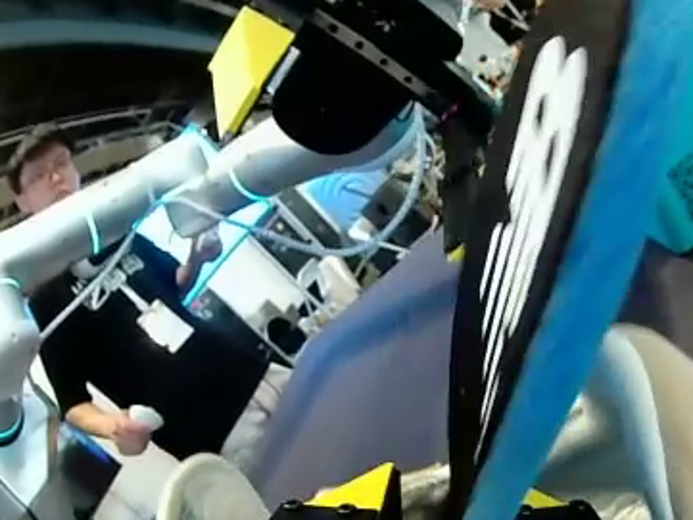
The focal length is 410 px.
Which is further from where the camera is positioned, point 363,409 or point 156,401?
point 156,401

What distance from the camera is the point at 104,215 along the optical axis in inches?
21.74

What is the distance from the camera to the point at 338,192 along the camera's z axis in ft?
10.355

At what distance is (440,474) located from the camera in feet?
0.363

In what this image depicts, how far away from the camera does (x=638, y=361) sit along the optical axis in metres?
0.061

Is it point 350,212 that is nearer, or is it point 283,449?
point 283,449

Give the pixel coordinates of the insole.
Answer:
(555, 229)

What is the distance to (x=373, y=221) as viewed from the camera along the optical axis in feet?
9.125

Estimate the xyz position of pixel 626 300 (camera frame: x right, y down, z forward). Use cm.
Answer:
(19.1, 2.3, 22.9)

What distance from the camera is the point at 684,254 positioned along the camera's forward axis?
20.7 cm

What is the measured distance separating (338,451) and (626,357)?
0.396m

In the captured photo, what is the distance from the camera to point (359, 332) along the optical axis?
69.4 centimetres

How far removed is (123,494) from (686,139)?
3002mm

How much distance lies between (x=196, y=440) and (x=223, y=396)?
133mm

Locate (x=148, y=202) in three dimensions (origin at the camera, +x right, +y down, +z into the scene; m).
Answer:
(-0.323, -0.100, 0.596)

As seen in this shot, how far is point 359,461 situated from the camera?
1.149 feet

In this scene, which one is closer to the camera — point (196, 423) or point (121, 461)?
point (196, 423)

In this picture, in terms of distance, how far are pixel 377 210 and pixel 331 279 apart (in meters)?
1.690
